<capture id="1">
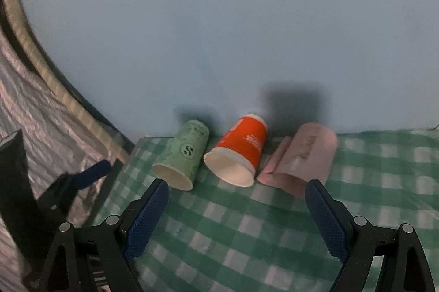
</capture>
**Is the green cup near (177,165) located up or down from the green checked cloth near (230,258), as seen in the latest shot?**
up

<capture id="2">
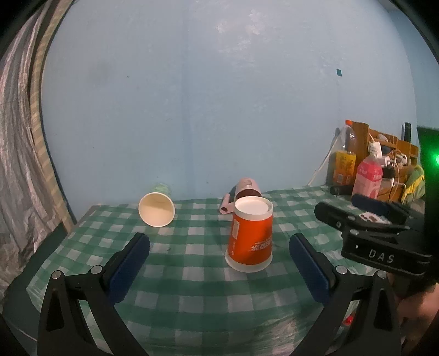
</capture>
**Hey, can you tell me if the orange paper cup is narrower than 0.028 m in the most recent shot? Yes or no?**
no

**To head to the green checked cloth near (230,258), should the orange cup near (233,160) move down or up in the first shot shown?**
down

